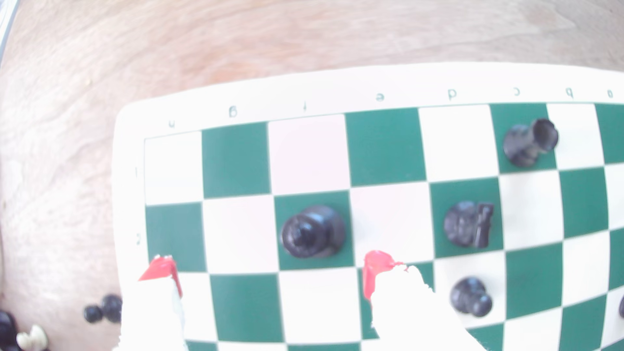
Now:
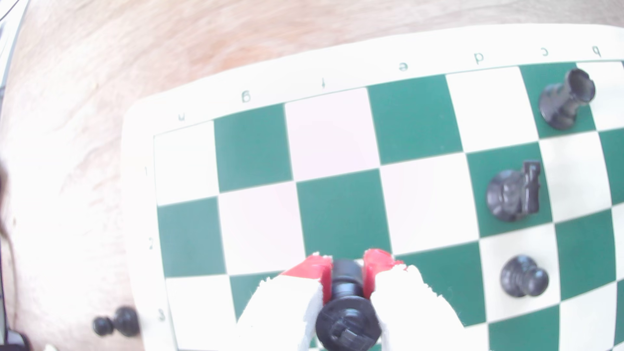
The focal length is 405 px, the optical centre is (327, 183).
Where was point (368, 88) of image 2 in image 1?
[345, 115]
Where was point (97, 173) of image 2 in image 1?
[88, 168]
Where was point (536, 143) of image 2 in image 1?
[496, 178]
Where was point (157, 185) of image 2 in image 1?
[146, 186]
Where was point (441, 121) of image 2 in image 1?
[409, 152]
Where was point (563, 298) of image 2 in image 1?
[508, 318]
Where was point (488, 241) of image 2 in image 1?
[442, 262]
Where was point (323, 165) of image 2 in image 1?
[299, 183]
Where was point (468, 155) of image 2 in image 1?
[431, 184]
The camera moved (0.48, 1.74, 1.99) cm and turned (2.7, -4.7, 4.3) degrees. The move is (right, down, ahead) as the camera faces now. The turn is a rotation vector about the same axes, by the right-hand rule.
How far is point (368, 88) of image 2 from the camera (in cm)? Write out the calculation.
Match in image 1: (345, 115)
Lens distortion: small
With the camera's turn undone = (345, 115) rotated by (-2.7, 4.7, -4.3) degrees = (374, 132)
Parallax in y = 132 - 88 = 44 px
Pixels from centre = 132 - 183 = -51 px
Depth = (focal length * move down - pixels from centre * move ahead) / parallax = (405 * 1.74 - (-51) * 1.99) / 44 = (704.7 - (-101.49)) / 44 = 806.19 / 44 = 18.3 cm
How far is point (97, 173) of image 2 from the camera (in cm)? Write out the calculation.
Match in image 1: (88, 168)
Lens distortion: too large to triangulate
Estimated depth ≈ 20.3 cm
